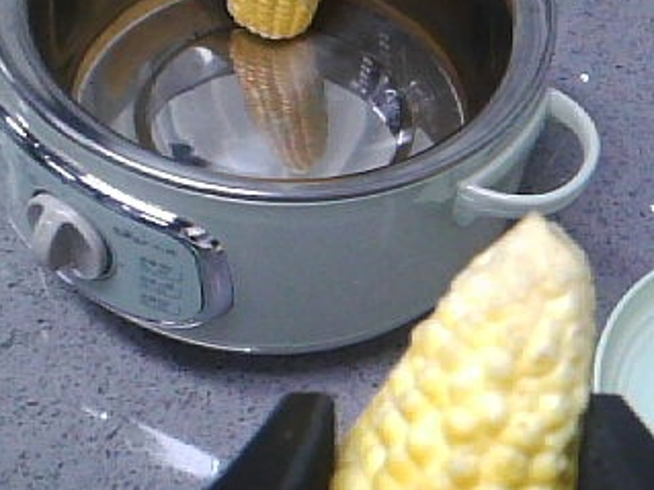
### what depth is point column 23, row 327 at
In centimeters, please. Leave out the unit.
49

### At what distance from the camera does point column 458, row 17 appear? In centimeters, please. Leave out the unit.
50

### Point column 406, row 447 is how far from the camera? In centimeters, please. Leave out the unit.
10

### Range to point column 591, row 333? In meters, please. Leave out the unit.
0.11

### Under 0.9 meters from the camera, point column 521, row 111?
yes

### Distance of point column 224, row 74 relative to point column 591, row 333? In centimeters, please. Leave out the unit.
43

